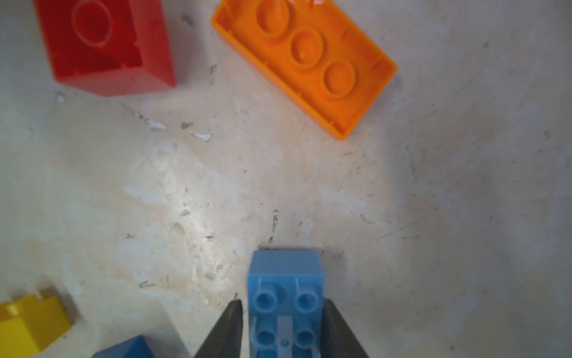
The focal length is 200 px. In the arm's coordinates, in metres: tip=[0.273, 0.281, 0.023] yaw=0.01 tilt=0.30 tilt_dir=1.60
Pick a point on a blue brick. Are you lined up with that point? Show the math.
Blue brick: pixel (284, 267)
Spot straight below the gripper: (283, 304)
Offset right in the image ≈ 0.000 m
Offset up in the image ≈ 0.022 m
Image right, in the arm's axes = (cos(yaw), sin(yaw)) = (cos(0.01), sin(0.01)) = (1.000, 0.010)
Image up, in the arm's axes = (-sin(yaw), cos(yaw)) = (-0.010, 1.000)
Move = offset right · image right + offset up · image up = 0.000 · (1.000, 0.010) + 0.022 · (-0.010, 1.000) = (0.000, 0.022) m
New position = tip + move = (0.273, 0.281) + (0.000, 0.022) = (0.273, 0.303) m
Distance to move = √(0.000² + 0.022²) = 0.022 m
Lined up (within 0.02 m)? 0.022 ≥ 0.02, so no
